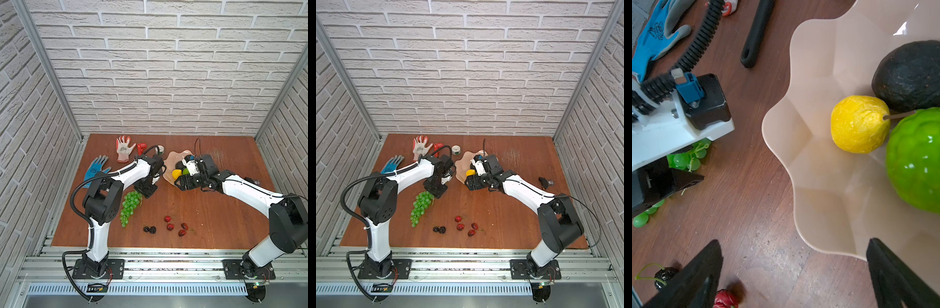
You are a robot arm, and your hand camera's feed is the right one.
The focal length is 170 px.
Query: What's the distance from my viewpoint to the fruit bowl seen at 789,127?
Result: 6.9 inches
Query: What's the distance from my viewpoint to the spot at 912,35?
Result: 6.4 inches
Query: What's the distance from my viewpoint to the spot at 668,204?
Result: 12.1 inches
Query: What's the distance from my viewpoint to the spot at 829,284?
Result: 7.3 inches
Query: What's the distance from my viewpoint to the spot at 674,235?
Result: 11.4 inches
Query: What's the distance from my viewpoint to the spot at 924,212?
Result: 5.7 inches
